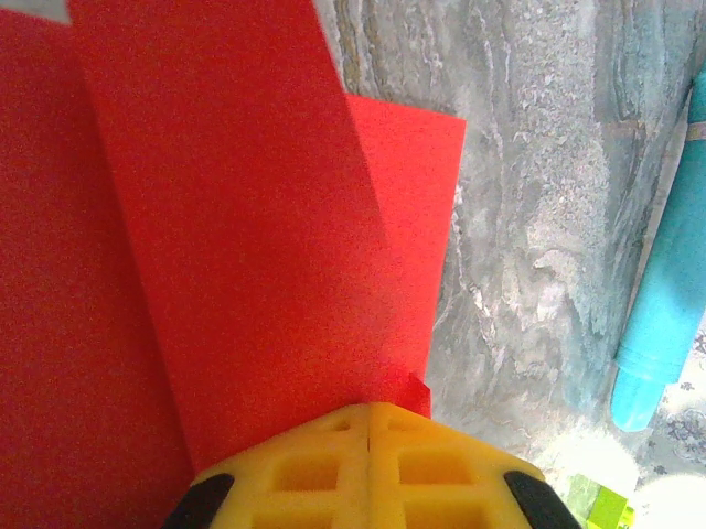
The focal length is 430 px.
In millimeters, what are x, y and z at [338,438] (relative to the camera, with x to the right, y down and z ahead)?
(-3, 30, 74)

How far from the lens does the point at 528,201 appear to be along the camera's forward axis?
0.127m

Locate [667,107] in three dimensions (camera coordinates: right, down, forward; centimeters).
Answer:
(15.3, -7.8, 21.2)

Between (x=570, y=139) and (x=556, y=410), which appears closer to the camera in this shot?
(x=570, y=139)

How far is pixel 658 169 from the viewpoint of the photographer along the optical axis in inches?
8.91

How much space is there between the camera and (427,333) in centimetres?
10.1

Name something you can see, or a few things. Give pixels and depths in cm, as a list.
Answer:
- teal stick [662, 320]: 23.3 cm

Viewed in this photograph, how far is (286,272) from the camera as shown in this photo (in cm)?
7.0

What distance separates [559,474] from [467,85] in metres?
0.227

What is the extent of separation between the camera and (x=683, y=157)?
0.765 feet

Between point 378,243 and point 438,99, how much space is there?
0.105 ft

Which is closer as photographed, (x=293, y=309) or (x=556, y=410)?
(x=293, y=309)

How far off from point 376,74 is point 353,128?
1.1 cm

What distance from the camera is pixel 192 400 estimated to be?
0.212 feet

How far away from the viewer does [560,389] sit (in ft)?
0.643

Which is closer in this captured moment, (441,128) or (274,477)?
(274,477)

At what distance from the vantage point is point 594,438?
27.7 centimetres

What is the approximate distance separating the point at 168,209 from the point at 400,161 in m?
0.043
